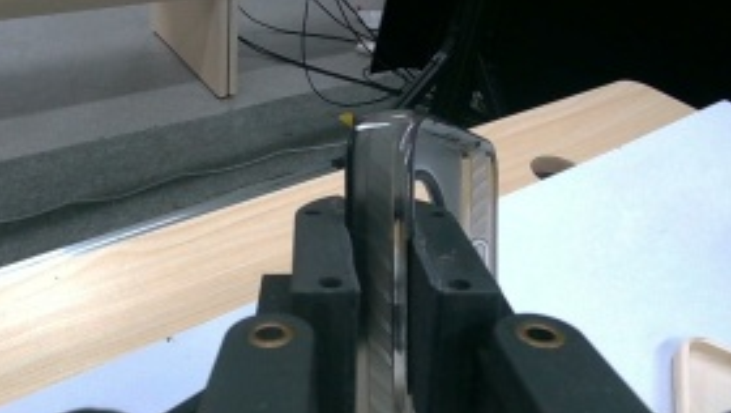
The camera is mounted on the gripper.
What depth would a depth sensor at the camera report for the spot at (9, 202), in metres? 1.240
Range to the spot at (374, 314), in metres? 0.092
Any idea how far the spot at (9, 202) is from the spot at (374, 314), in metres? 1.412
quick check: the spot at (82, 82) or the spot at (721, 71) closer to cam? spot at (721, 71)
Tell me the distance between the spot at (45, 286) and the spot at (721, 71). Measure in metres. 1.163
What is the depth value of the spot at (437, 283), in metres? 0.079
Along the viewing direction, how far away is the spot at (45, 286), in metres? 0.309
